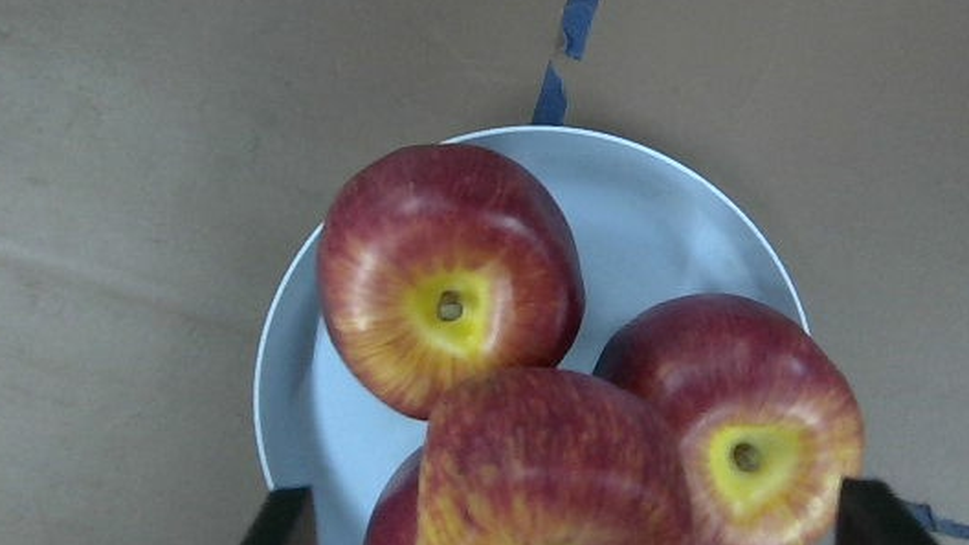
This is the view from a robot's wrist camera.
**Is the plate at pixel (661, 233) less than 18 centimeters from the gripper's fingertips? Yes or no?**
yes

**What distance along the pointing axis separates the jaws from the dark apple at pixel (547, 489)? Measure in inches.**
approx. 0.2 inches

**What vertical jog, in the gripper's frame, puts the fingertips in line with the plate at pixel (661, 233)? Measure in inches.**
up: 1.3 inches

